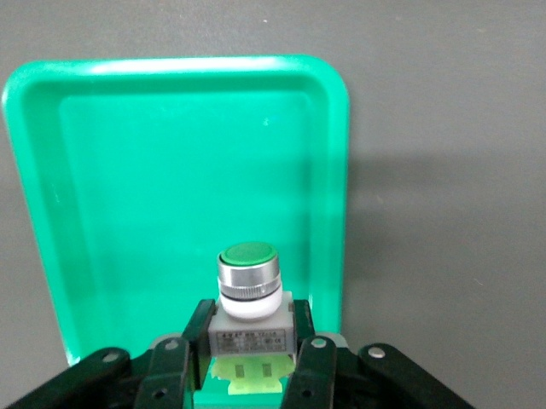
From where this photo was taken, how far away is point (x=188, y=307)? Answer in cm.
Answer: About 33.2cm.
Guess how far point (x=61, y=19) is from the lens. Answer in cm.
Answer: About 25.9cm.
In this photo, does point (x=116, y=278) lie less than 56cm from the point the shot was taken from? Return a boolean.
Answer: True
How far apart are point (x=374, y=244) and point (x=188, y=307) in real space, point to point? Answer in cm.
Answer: About 19.3cm.
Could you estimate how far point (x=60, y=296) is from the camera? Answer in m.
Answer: About 0.302m.
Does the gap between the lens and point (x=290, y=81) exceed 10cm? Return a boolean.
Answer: True
